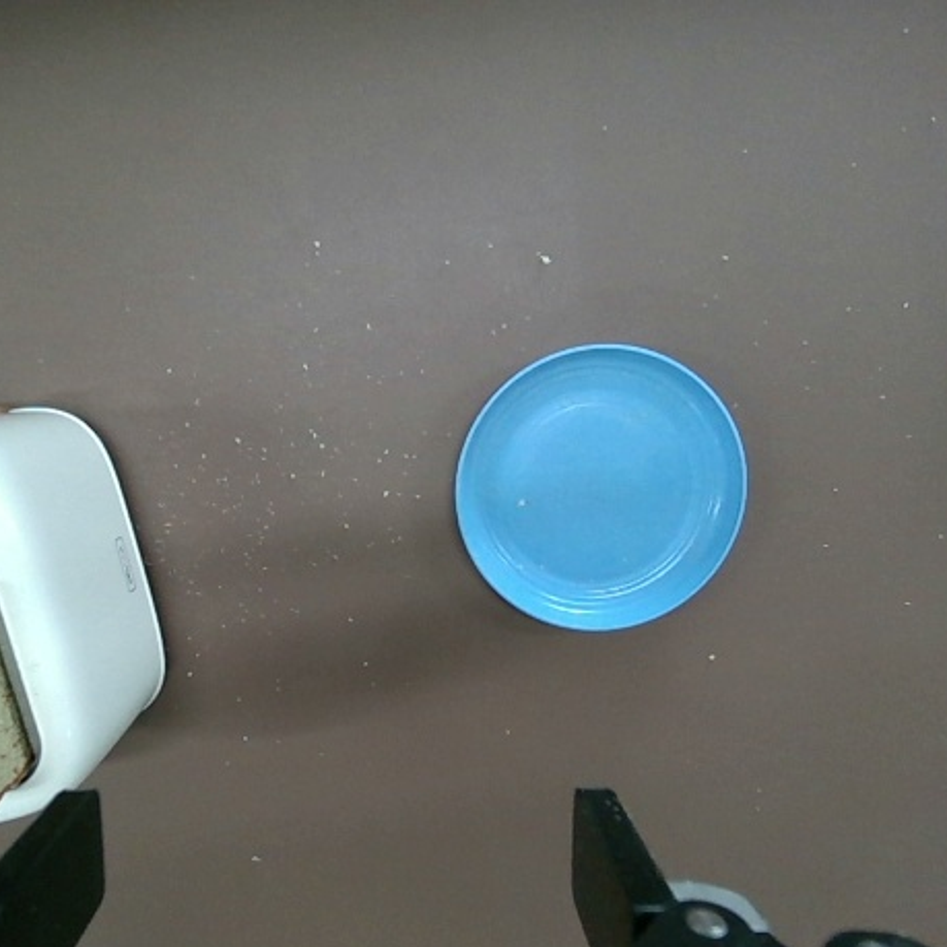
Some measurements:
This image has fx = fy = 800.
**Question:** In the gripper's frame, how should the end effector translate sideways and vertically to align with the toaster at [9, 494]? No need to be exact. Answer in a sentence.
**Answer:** The sideways and vertical offset from the gripper's axis to the toaster at [9, 494] is 19 cm to the left and 4 cm up.

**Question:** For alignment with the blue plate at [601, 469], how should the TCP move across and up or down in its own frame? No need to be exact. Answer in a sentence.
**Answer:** Go 16 cm to the right and 5 cm up.

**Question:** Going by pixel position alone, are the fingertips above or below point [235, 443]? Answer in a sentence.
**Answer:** In the camera image, the fingertips are below point [235, 443].

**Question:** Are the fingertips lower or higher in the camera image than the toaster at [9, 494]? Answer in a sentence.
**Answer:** The fingertips are lower in the camera image.

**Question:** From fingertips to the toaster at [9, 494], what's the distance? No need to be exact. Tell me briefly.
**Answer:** Looks like 33 cm.

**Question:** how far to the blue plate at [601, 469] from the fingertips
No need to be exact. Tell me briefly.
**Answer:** About 43 cm straight-line.

